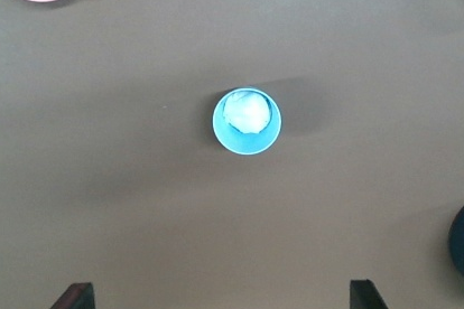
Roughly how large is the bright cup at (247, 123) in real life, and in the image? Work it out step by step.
Real size ≈ 8.6 cm
Edges: (247, 87), (247, 155)
Size in the image = 155 - 87 = 68 px
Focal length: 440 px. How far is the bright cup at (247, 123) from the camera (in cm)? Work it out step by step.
Distance from the camera = focal length · real size / size in the image = 440 · 8.6 / 68 = 55.6 cm
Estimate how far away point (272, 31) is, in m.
0.54
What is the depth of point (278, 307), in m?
0.64
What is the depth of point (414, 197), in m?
0.60
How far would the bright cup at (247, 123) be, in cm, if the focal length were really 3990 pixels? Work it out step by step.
Distance from the camera = focal length · real size / size in the image = 3990 · 8.6 / 68 = 504.6 cm
